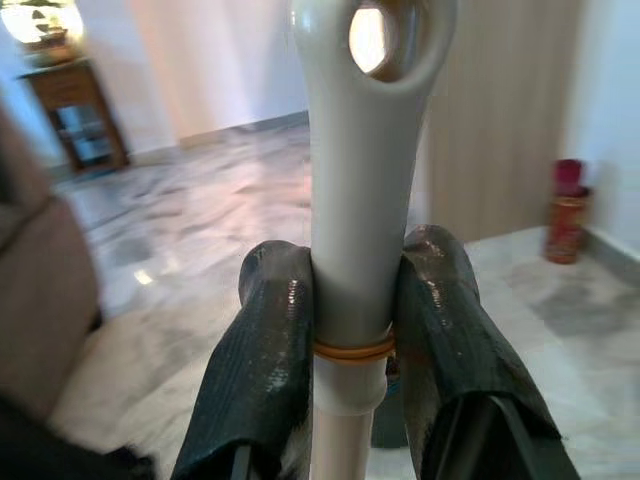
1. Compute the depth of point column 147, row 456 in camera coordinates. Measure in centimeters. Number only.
93.9
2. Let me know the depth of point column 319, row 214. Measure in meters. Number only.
0.085
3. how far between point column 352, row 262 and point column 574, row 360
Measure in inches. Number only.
44.6
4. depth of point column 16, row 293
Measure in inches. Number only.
34.9
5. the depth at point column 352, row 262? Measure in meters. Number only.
0.082
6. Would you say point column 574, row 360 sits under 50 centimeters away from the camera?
No.
